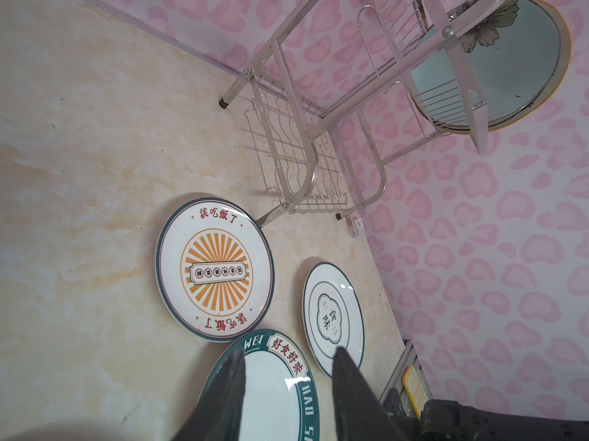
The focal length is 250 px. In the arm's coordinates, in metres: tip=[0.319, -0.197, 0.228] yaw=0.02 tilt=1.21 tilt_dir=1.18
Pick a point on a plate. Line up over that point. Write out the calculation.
Plate: at (214, 256)
Where the gripper would land: (106, 379)
Gap right in the image ≈ 0.081 m
Gap up in the image ≈ 0.136 m
Image right, in the arm's axes = (cos(yaw), sin(yaw)) = (cos(0.02), sin(0.02)) = (1.000, 0.020)
Image up, in the arm's axes = (-sin(yaw), cos(yaw)) = (-0.020, 1.000)
Move = gap right * image right + gap up * image up = 0.081 * (1.000, 0.020) + 0.136 * (-0.020, 1.000) = (0.078, 0.138) m
New position = tip + move = (0.319, -0.197) + (0.078, 0.138) = (0.397, -0.059) m
Distance to move = sqrt(0.078^2 + 0.138^2) = 0.159 m
Lined up before the move (within 0.02 m)? 0.159 >= 0.02, so no
